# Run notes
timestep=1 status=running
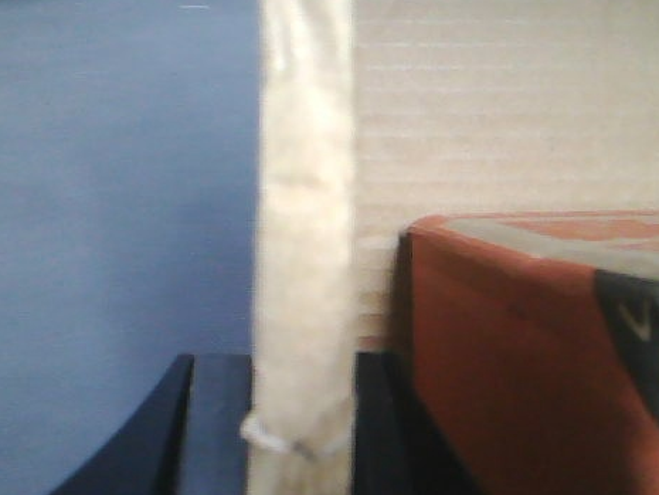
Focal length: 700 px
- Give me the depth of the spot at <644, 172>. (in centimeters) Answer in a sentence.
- The estimated depth of the spot at <644, 172> from the camera is 27.8 centimeters.
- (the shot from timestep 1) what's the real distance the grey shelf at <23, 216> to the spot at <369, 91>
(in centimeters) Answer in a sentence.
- The straight-line distance between the grey shelf at <23, 216> and the spot at <369, 91> is 40.2 centimeters.
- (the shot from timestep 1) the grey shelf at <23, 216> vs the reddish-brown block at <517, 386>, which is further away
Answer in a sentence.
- Comparing the grey shelf at <23, 216> with the reddish-brown block at <517, 386>, the object at greater depth is the grey shelf.
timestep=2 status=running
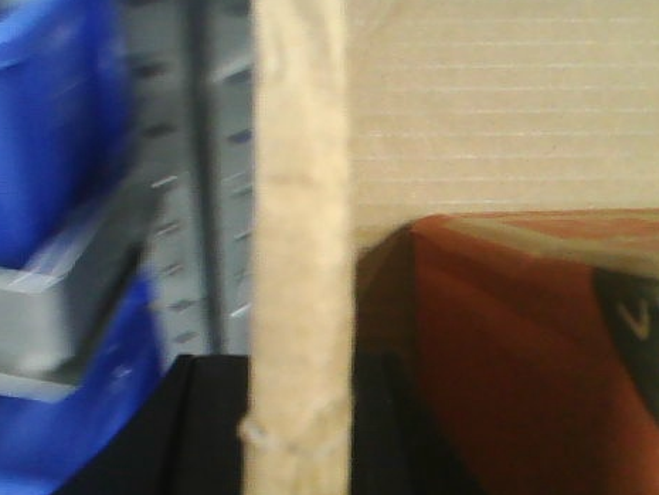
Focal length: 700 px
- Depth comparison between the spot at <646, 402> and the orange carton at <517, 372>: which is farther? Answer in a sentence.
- Of the spot at <646, 402> and the orange carton at <517, 372>, the more remote from the camera is the orange carton at <517, 372>.
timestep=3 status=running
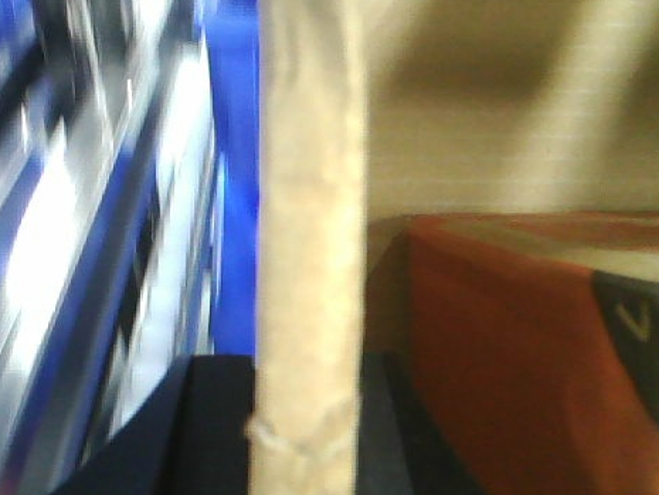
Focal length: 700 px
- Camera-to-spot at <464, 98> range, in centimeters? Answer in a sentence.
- Judging by eye, the spot at <464, 98> is 26.5 centimeters from the camera.
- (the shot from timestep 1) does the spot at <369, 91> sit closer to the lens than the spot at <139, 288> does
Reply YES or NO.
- YES
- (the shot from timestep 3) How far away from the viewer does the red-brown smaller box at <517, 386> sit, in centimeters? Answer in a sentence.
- The distance between the lens and the red-brown smaller box at <517, 386> is 18.2 centimeters.
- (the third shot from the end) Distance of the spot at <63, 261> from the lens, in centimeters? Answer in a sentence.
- The camera depth at the spot at <63, 261> is 52.8 centimeters.
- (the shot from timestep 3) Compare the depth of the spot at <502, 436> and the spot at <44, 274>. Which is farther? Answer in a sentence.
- Between the spot at <502, 436> and the spot at <44, 274>, the one lying at greater depth is the spot at <44, 274>.
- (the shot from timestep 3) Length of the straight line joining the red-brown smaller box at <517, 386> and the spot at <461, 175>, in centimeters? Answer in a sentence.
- Measured in 3D, the distance from the red-brown smaller box at <517, 386> to the spot at <461, 175> is 10.5 centimeters.
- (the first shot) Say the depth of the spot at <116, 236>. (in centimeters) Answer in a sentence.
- In camera coordinates, the spot at <116, 236> has a depth of 55.3 centimeters.
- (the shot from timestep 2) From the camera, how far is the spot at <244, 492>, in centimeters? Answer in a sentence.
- The spot at <244, 492> is at a depth of 7.3 centimeters.
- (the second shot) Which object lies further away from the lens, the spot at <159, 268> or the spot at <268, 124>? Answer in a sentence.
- Of the spot at <159, 268> and the spot at <268, 124>, the one farther from the camera is the spot at <159, 268>.
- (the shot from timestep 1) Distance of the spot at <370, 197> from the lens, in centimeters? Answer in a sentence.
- Judging by eye, the spot at <370, 197> is 25.2 centimeters from the camera.
